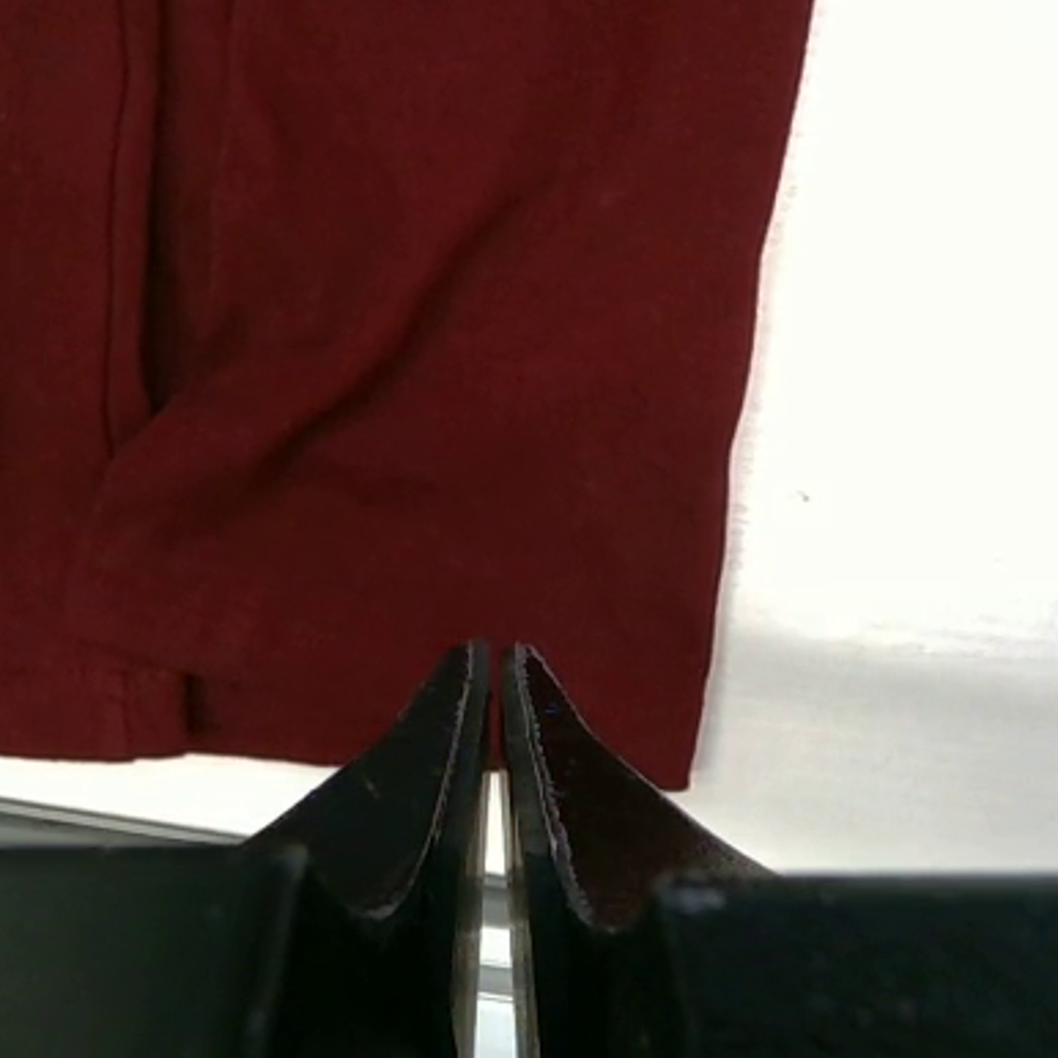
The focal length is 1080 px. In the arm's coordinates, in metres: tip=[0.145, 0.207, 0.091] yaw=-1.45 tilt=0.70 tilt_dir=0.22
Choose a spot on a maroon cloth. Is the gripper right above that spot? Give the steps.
Maroon cloth: at (190, 294)
Where the gripper would land: (528, 563)
Error right in the picture ≈ -0.068 m
Error up in the picture ≈ 0.055 m
Picture right, in the arm's axes = (cos(yaw), sin(yaw)) = (cos(-1.45), sin(-1.45)) = (0.121, -0.993)
Picture up, in the arm's axes = (-sin(yaw), cos(yaw)) = (0.993, 0.121)
Move = error right · picture right + error up · picture up = -0.068 · (0.121, -0.993) + 0.055 · (0.993, 0.121) = (0.046, 0.074) m
Target = tip + move = (0.145, 0.207) + (0.046, 0.074) = (0.191, 0.281) m
Distance to move = √(0.046² + 0.074²) = 0.087 m
Lined up (within 0.02 m)? 0.087 ≥ 0.02, so no
